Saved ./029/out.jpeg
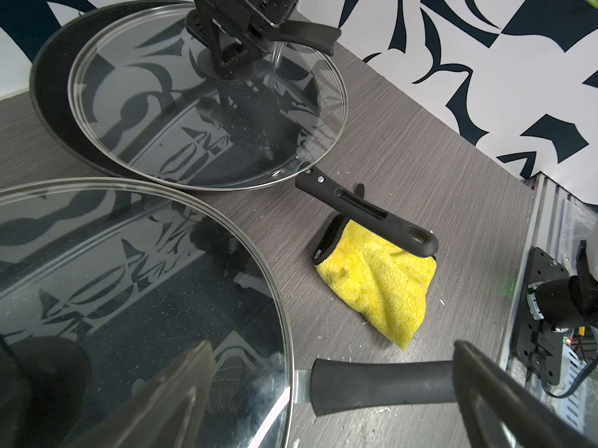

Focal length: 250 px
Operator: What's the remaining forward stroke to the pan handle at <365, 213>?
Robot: about 16.0 centimeters
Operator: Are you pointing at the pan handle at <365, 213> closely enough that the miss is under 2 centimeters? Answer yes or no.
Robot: no
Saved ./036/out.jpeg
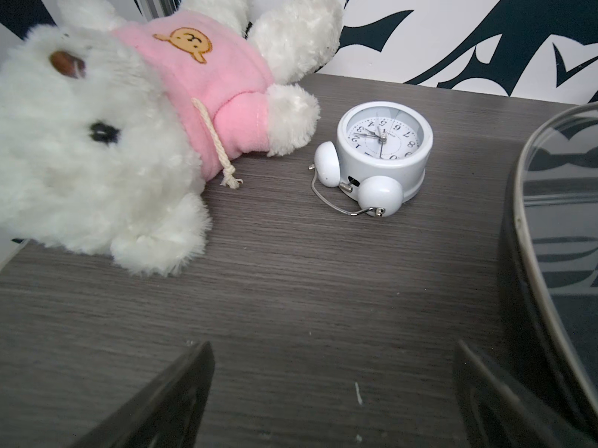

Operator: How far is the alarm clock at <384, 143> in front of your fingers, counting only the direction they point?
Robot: about 15.2 centimeters
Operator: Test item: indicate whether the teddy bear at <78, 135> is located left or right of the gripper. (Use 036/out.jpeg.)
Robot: left
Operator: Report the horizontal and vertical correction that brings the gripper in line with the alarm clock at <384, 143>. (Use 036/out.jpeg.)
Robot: 4.8 centimeters to the right and 4.4 centimeters up
